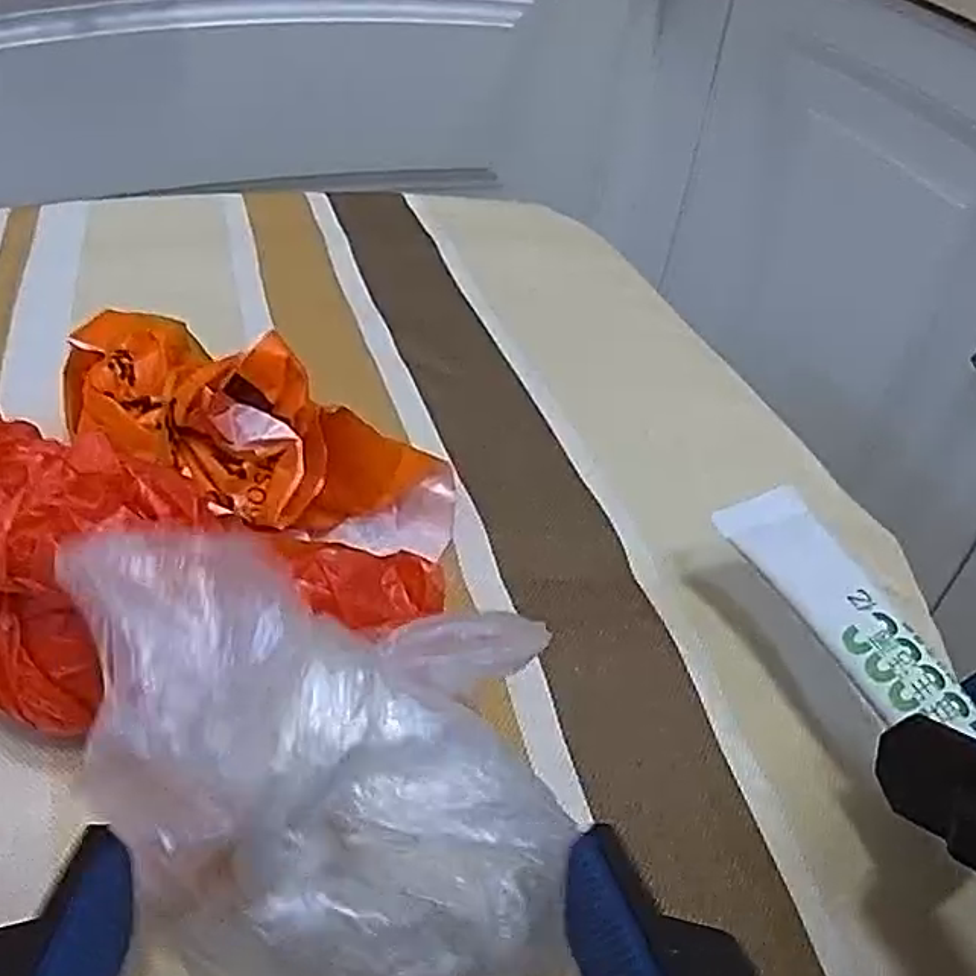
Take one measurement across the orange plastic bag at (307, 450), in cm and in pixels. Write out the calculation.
True span ~ 9.1 cm
Edge pixels: (75, 333), (449, 523)
Apparent span = sqrt((449 - 75)**2 + (523 - 333)**2) = 419 px
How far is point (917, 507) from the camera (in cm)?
50.1
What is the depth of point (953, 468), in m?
0.466
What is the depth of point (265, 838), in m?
0.111
